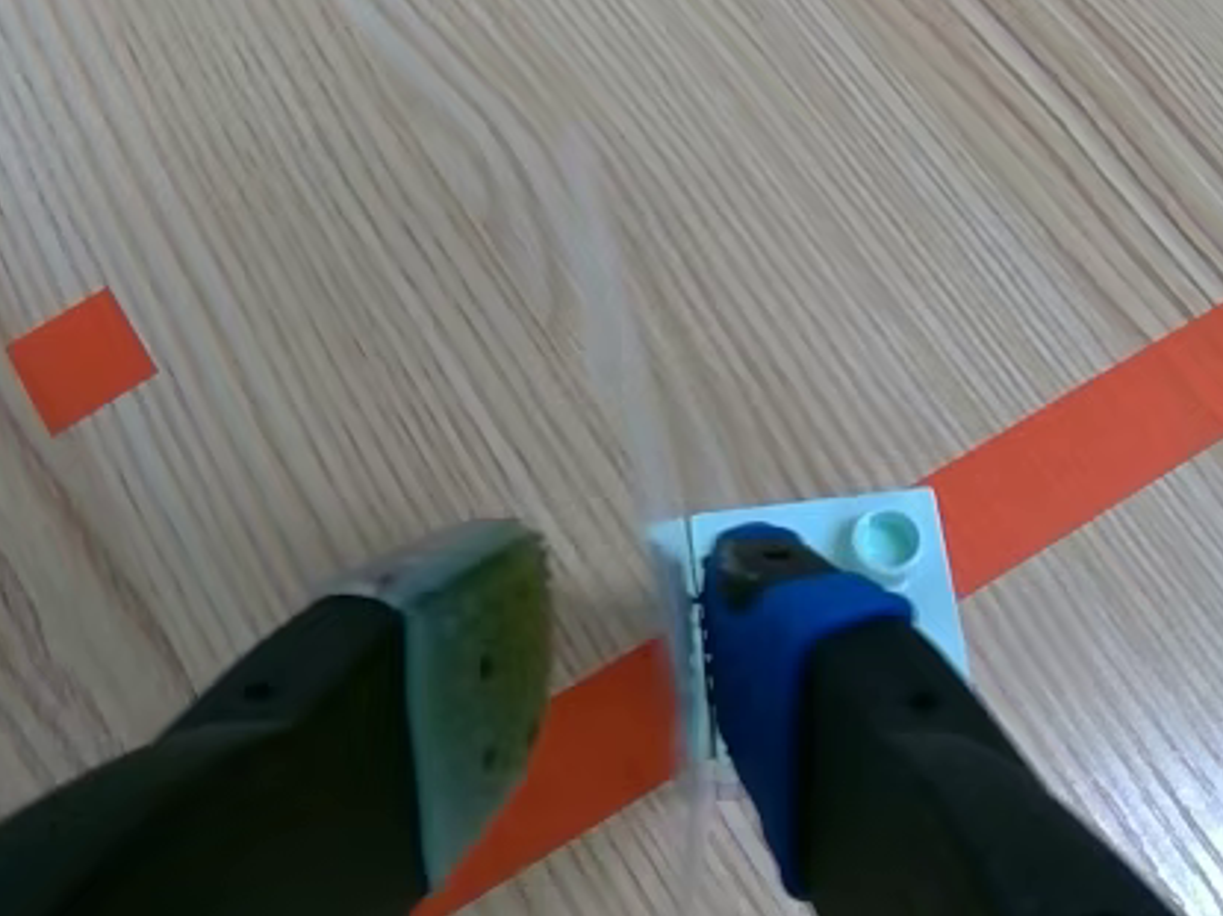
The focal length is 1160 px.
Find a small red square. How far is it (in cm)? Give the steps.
Position in the image: (78, 360)
Endpoints: (28, 392), (132, 329)
Size in the image = √((132 - 28)² + (392 - 329)²) = 122 px
True size ≈ 2.0 cm
Distance from the camera = focal length · true size / size in the image = 1160 · 2.0 / 122 = 19.0 cm
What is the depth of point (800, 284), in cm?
21.1
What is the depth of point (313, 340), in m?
0.204
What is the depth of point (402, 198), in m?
0.214
